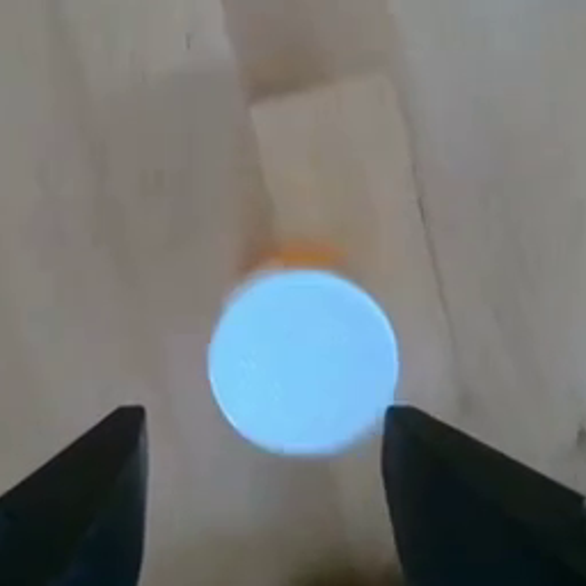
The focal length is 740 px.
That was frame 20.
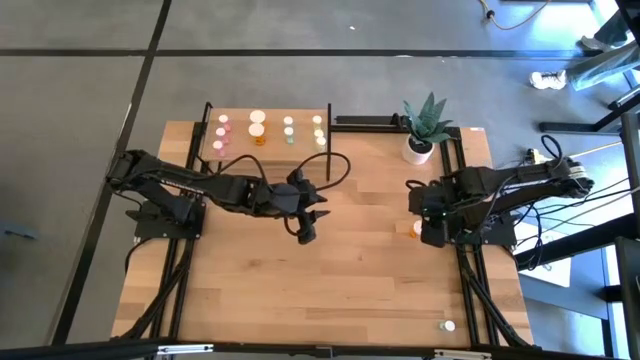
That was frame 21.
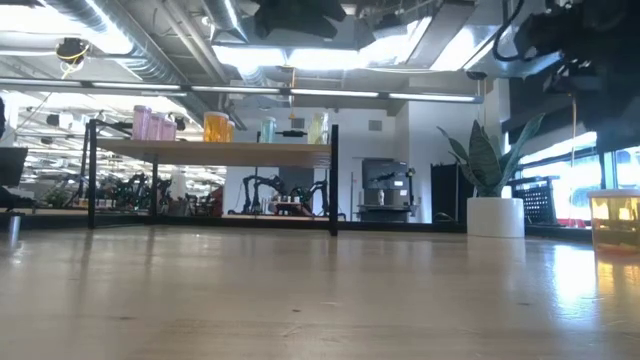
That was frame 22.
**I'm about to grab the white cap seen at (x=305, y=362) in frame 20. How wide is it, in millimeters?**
46

